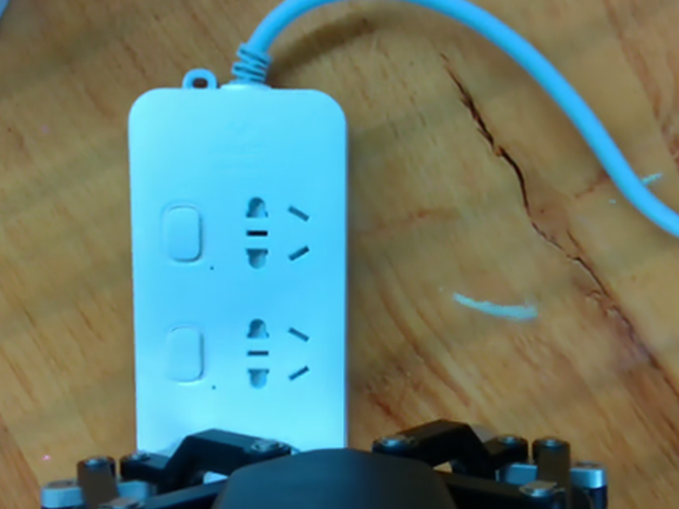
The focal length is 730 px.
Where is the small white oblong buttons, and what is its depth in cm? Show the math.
Location: (185, 237)
Edges: (182, 206), (182, 261)
Apparent span = 261 − 206 = 55 px
Physical span ≈ 1.9 cm
Depth = focal length × physical span ÷ apparent span = 730 × 1.9 ÷ 55 = 25.2 cm
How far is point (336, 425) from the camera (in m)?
0.259
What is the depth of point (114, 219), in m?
0.281
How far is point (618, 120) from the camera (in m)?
0.272
